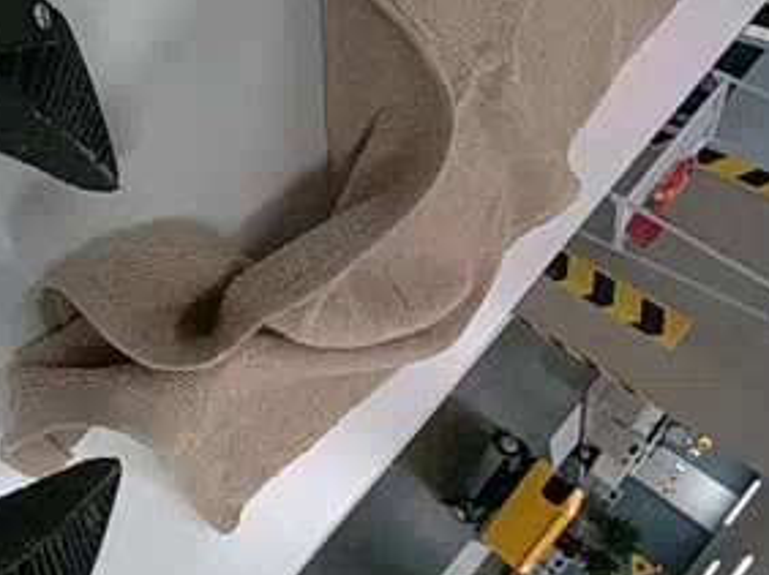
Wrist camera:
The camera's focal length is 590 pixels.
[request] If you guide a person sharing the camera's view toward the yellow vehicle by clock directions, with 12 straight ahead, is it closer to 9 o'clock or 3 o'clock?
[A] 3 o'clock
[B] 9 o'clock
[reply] A
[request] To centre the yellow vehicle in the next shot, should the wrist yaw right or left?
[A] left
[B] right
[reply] B
